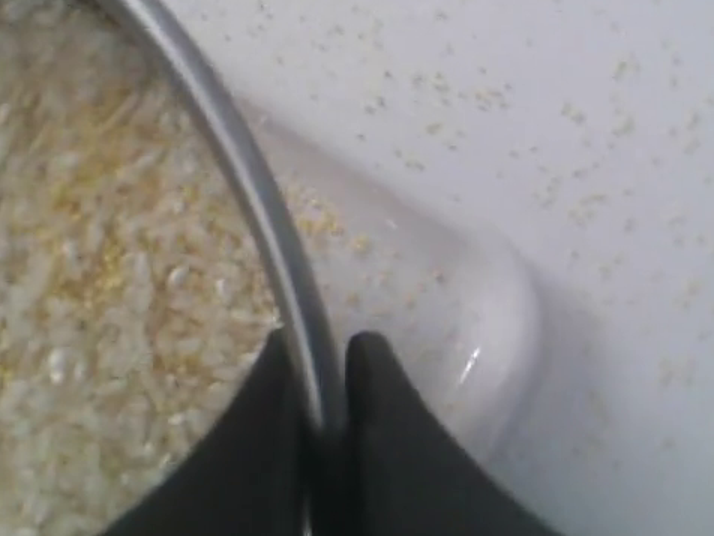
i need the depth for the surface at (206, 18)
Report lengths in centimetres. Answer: Its depth is about 21 cm.
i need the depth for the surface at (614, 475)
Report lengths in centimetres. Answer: Its depth is about 19 cm.
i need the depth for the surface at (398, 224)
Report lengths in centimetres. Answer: Its depth is about 20 cm.
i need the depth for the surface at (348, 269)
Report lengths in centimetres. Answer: Its depth is about 19 cm.
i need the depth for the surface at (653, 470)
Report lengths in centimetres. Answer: Its depth is about 19 cm.
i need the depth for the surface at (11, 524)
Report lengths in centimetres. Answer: Its depth is about 14 cm.
